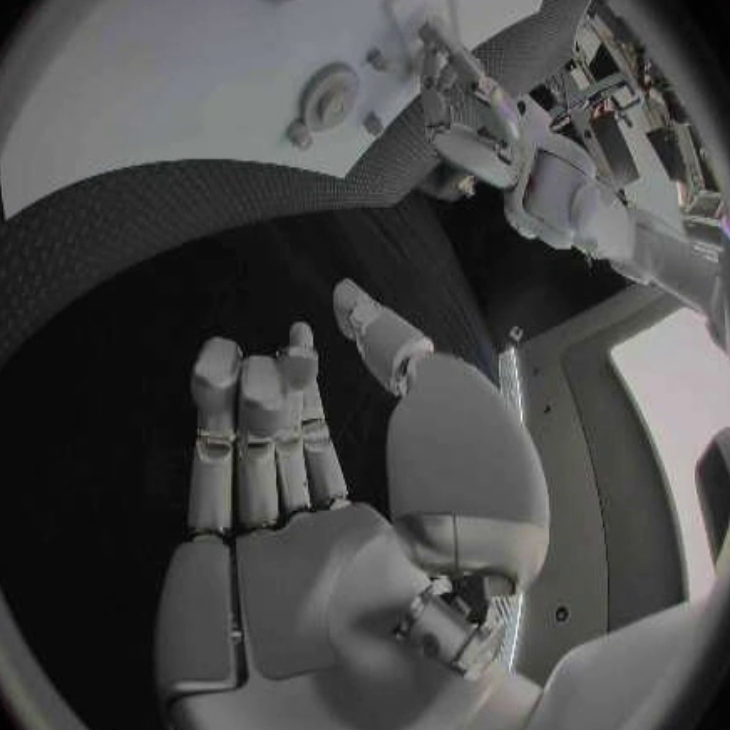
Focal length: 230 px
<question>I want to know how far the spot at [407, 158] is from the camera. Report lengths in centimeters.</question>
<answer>43.6 centimeters</answer>
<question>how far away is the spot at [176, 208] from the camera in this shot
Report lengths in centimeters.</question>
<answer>13.8 centimeters</answer>
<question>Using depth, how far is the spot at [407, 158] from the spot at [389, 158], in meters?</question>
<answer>0.093 meters</answer>
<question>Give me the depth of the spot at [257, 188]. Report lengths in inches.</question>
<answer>8.3 inches</answer>
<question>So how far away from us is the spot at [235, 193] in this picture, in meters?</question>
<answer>0.189 meters</answer>
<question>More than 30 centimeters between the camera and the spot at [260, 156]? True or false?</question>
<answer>False</answer>
